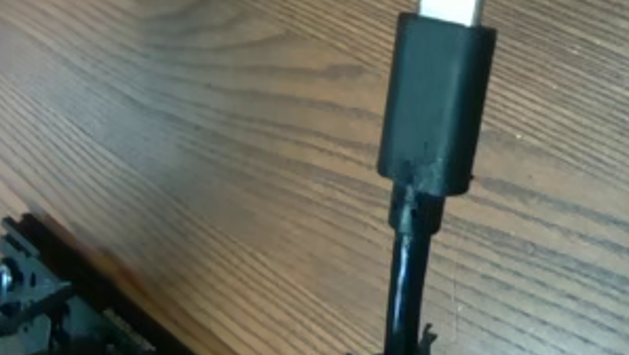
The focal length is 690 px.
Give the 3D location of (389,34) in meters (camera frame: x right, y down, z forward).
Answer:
(0.035, -0.065, 0.308)

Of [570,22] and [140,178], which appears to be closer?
[570,22]

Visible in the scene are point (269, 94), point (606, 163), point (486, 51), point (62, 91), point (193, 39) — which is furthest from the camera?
point (62, 91)

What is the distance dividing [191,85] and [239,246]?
0.311 feet

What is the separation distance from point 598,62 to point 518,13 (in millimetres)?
39

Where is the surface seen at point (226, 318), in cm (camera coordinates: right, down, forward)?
(-4.8, 8.0, 40.8)

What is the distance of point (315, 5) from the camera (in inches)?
13.12

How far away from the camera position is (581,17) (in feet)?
0.821

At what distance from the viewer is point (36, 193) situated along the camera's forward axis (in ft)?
1.721

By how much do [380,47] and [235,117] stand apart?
0.103 meters

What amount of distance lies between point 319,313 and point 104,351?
0.450 feet

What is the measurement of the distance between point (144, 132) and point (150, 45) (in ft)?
0.174

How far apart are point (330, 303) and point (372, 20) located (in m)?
0.144

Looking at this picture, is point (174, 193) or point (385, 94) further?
point (174, 193)

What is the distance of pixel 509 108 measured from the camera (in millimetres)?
275

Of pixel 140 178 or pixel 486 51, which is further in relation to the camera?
pixel 140 178

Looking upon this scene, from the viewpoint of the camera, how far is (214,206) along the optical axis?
0.401 meters

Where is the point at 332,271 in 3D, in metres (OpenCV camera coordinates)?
(0.010, 0.047, 0.351)

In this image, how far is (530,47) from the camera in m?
0.265

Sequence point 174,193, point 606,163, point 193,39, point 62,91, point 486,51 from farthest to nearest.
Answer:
point 62,91 > point 174,193 > point 193,39 > point 606,163 > point 486,51

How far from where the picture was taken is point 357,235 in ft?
1.105

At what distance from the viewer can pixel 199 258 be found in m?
0.416

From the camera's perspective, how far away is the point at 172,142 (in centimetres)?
41.8
